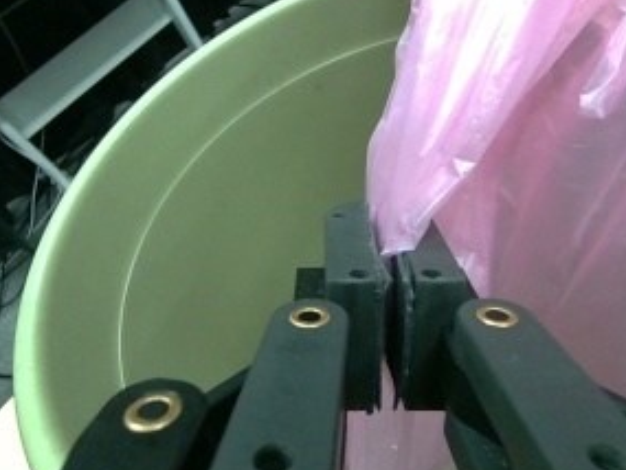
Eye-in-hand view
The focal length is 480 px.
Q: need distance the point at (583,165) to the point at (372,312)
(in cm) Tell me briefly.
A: Close to 6.9 centimetres.
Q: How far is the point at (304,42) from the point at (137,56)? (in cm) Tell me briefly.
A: 203.3 centimetres
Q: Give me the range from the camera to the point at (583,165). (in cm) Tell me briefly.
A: Estimated at 11.1 centimetres.
